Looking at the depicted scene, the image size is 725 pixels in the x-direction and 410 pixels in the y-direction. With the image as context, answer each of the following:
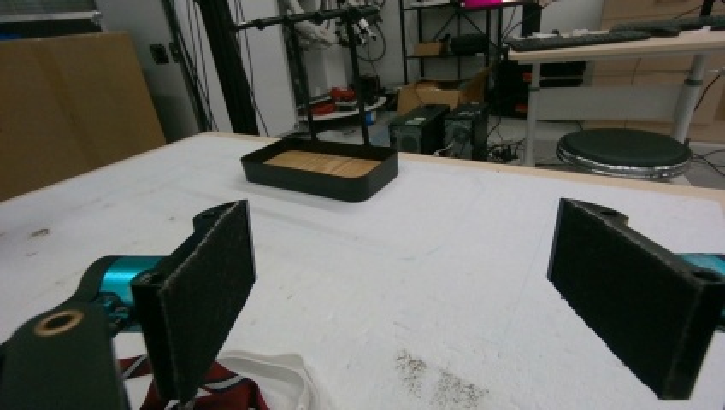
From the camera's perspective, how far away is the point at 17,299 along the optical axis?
31.7 cm

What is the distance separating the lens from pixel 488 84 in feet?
9.455

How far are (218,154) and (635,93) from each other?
182.0 centimetres

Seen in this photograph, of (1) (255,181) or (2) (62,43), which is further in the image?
(2) (62,43)

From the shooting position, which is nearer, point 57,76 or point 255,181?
point 255,181

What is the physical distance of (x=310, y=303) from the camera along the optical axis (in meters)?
0.272

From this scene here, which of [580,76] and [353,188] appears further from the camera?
[580,76]

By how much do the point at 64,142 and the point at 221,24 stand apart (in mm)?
956

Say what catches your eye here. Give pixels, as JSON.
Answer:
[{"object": "mat", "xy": [320, 171]}]

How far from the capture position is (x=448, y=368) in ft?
0.686

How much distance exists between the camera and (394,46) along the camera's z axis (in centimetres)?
355.7

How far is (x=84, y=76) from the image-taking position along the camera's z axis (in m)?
1.658

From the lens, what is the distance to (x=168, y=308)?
0.206 ft

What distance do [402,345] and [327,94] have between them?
10.482 feet

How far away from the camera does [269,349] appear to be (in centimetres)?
23.7

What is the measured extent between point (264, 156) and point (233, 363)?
35.4cm

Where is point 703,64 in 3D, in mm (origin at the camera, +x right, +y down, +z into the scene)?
(1314, -541, 1424)

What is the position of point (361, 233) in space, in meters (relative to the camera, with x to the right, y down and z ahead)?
(0.000, 0.027, 0.351)
